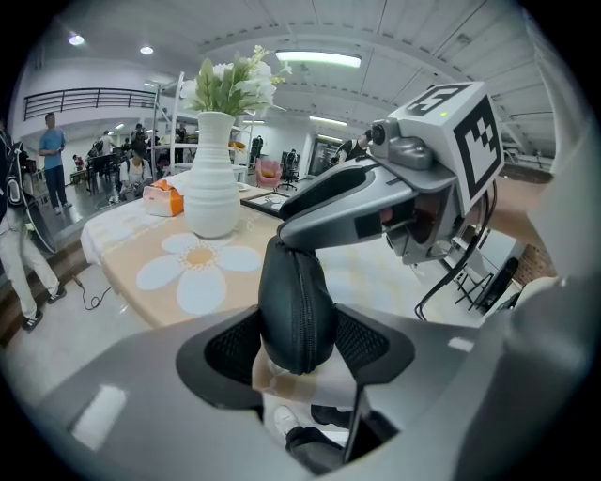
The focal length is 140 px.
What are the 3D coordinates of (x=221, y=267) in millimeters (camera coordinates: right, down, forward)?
(-112, 45, 196)

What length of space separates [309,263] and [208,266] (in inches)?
6.44

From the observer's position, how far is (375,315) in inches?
3.13

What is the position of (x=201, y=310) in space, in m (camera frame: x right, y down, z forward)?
(-0.107, 0.083, 0.132)

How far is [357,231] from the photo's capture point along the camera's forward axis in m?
0.084

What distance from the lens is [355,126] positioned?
396.6cm

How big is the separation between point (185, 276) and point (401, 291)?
1.158ft

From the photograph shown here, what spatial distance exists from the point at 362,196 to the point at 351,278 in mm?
183

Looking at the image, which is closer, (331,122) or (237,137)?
(237,137)

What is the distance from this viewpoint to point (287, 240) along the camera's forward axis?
10.4 cm

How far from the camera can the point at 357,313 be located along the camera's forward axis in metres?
0.086

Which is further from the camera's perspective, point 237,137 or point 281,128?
point 281,128

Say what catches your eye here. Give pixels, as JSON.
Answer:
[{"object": "glasses case", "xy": [297, 291]}]

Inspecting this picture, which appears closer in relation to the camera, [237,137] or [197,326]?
[197,326]

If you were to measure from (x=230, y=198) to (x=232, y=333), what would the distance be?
202mm

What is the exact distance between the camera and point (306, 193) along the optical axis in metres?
0.138

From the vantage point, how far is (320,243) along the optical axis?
95 millimetres

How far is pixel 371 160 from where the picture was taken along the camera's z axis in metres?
0.118
